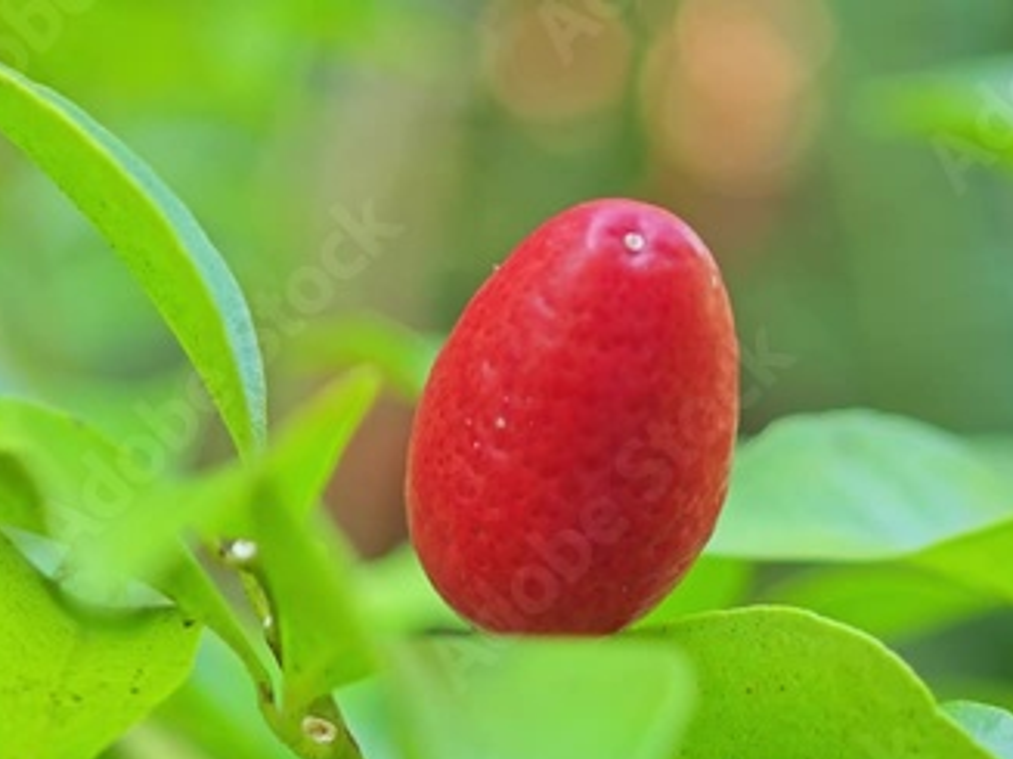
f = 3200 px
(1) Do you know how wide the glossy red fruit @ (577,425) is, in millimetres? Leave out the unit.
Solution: 10
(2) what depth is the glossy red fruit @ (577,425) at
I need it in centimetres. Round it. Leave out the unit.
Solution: 10
